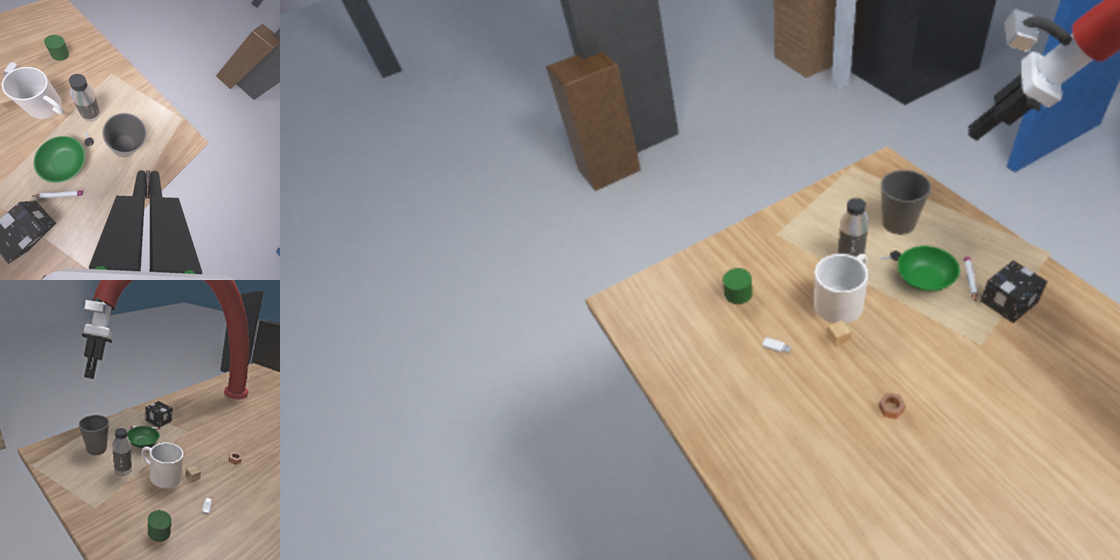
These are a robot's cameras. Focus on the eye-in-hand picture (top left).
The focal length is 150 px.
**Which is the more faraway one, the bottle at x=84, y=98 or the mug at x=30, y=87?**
The mug is the more distant one.

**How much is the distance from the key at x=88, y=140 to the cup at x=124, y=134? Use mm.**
It comes to 88 millimeters.

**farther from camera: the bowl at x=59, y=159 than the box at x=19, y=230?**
Yes.

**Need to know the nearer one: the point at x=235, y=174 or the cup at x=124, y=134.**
It looks like the cup at x=124, y=134 is nearer.

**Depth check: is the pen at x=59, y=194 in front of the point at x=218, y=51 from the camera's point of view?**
Yes.

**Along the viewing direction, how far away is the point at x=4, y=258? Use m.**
0.243 meters or so.

